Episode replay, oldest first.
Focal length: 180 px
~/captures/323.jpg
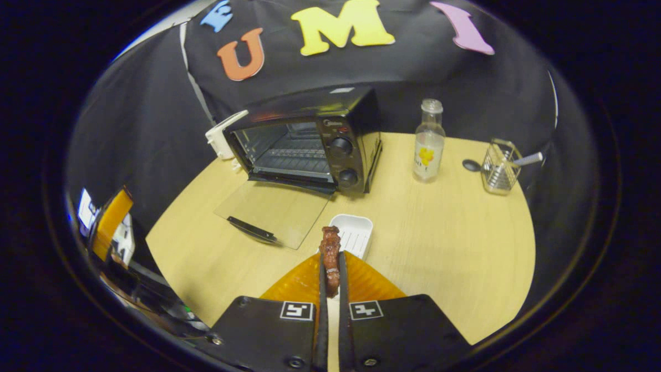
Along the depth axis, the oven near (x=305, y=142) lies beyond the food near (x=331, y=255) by 42.2 cm.
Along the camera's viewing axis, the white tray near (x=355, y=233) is 30.3 cm out.
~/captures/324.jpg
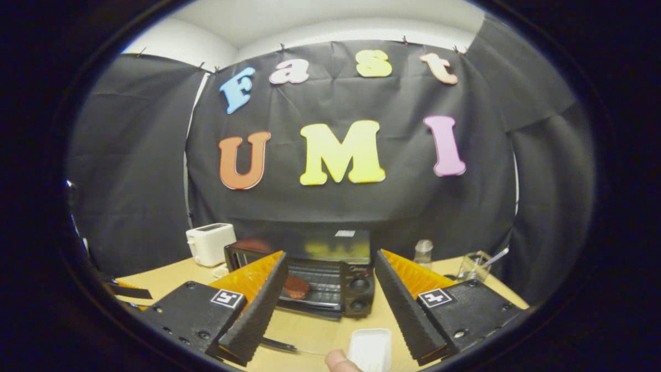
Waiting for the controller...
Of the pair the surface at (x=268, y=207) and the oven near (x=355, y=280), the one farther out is the surface at (x=268, y=207).
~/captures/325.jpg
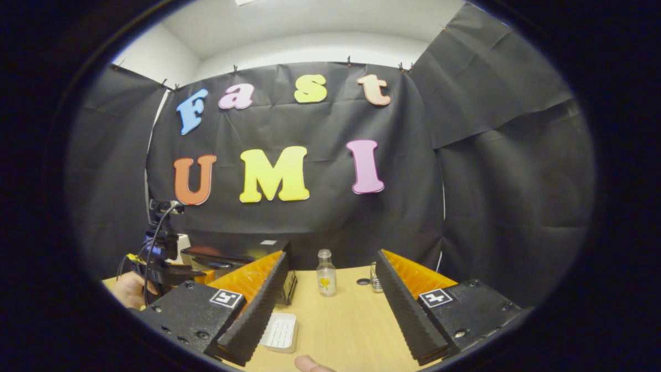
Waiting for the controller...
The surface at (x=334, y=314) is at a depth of 38.2 cm.
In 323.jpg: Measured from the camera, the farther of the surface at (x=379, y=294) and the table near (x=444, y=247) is the table near (x=444, y=247).
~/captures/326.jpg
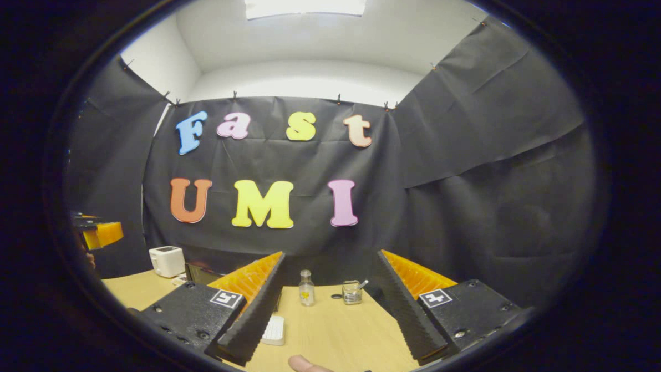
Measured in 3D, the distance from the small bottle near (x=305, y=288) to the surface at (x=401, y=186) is 87.3 cm.
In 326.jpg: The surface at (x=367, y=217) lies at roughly 104.0 cm from the camera.
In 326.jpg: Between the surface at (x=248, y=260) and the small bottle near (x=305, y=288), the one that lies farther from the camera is the surface at (x=248, y=260).
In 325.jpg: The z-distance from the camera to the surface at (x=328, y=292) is 47.7 cm.
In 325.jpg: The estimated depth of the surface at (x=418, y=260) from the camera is 81.5 cm.
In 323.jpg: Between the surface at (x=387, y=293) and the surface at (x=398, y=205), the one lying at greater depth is the surface at (x=398, y=205).
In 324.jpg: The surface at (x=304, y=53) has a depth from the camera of 79.1 cm.
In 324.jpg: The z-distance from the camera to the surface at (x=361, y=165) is 71.1 cm.
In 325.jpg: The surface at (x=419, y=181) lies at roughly 84.7 cm from the camera.
